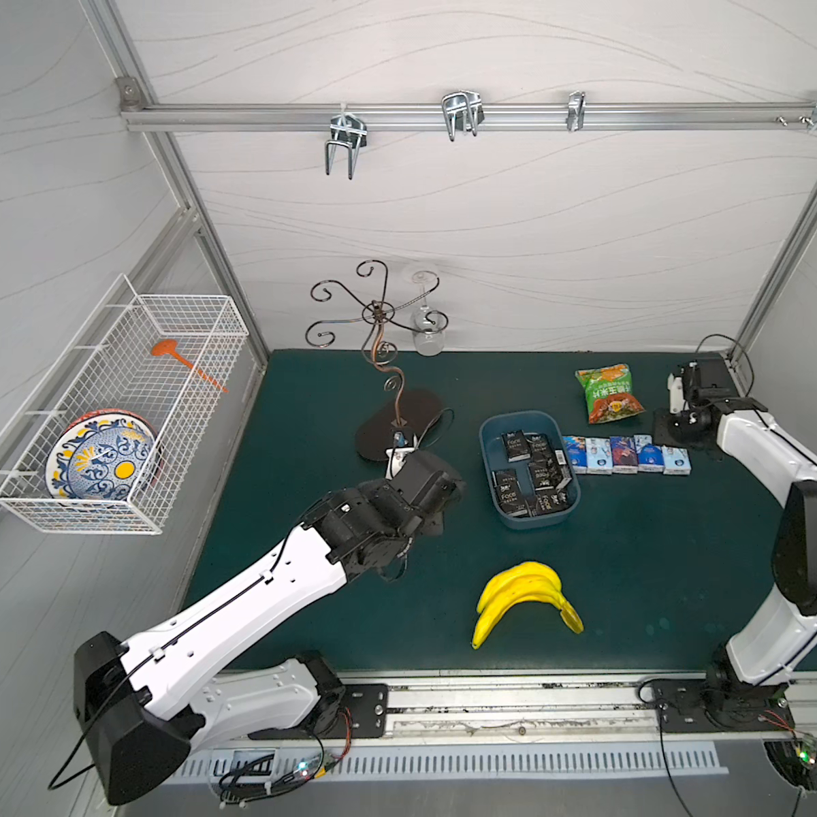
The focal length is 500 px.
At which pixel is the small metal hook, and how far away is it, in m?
(574, 118), 0.794 m
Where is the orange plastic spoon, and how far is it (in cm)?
(167, 346), 79.7 cm
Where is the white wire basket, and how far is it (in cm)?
(110, 431), 62.9 cm
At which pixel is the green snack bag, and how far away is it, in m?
(609, 391), 1.103 m
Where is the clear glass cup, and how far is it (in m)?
(428, 340), 1.014 m
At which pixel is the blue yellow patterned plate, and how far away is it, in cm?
(105, 454), 63.7 cm
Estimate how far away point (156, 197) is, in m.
0.88
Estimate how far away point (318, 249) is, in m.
1.04
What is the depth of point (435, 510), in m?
0.58
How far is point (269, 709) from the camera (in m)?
0.57
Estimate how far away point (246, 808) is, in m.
0.68
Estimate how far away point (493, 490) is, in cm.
92.2
